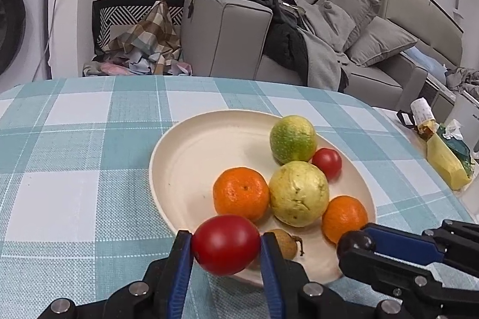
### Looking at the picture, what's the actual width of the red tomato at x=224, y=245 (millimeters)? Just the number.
30

